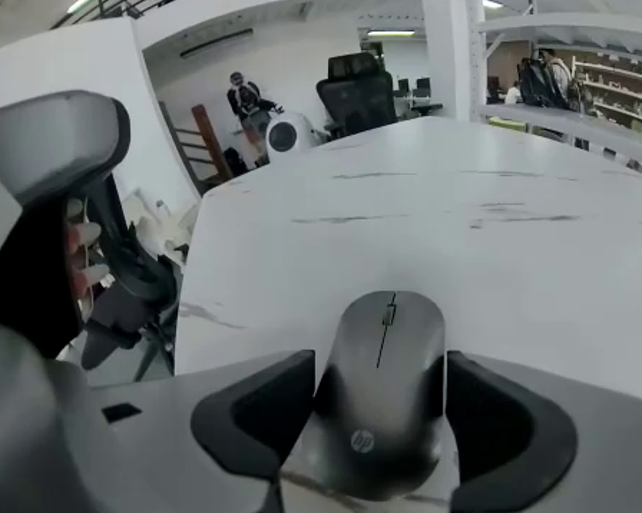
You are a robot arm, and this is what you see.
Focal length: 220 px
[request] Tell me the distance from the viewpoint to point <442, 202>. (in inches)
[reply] around 7.6 inches
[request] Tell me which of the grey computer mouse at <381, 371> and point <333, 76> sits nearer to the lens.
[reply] the grey computer mouse at <381, 371>
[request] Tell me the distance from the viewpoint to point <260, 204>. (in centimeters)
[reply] around 32.6 centimeters
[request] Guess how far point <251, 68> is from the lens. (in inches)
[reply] around 114.7 inches
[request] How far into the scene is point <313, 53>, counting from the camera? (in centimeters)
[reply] around 290.9 centimeters
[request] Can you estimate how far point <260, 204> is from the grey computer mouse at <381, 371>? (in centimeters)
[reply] around 30.1 centimeters
